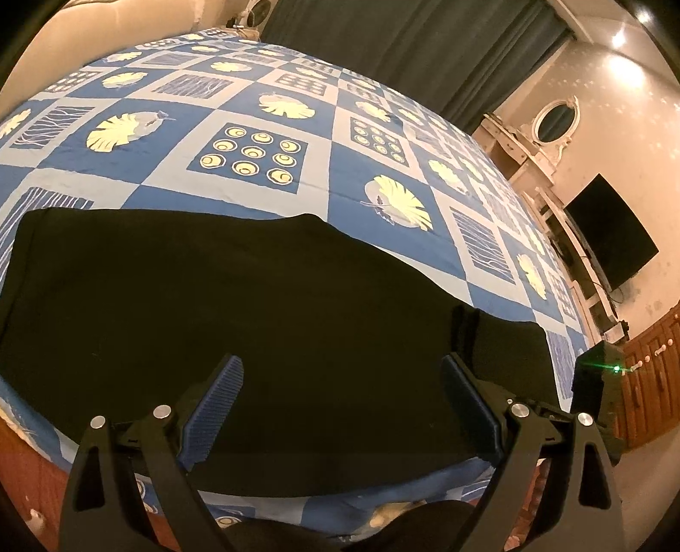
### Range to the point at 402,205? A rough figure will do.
About 40 cm.

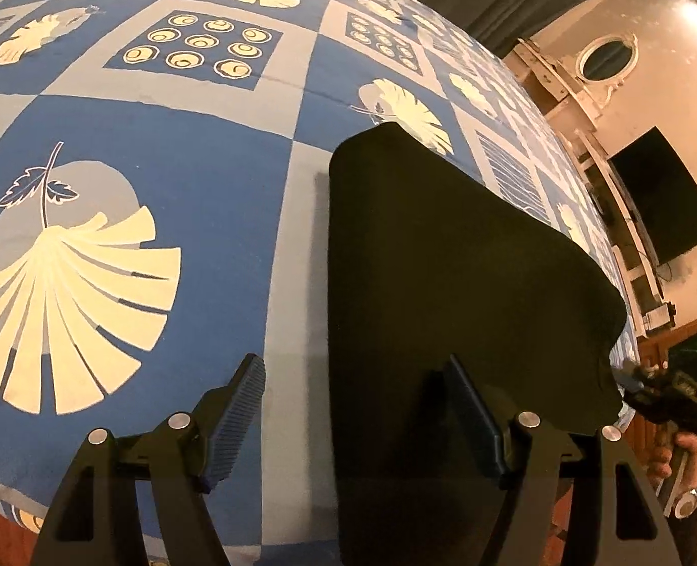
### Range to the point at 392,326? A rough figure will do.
About 15 cm.

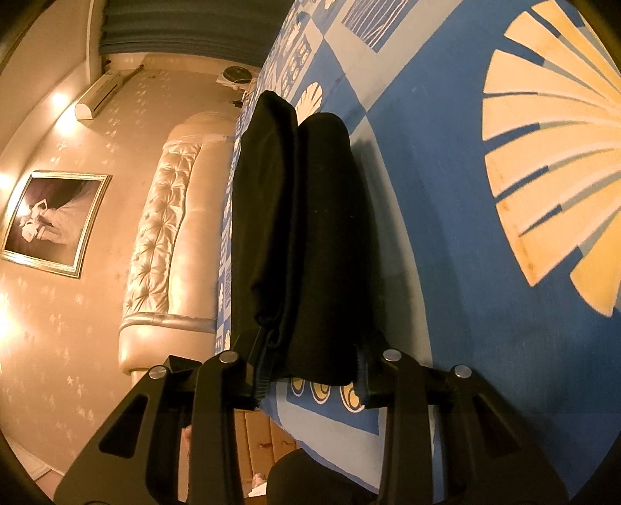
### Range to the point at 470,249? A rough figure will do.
About 7 cm.

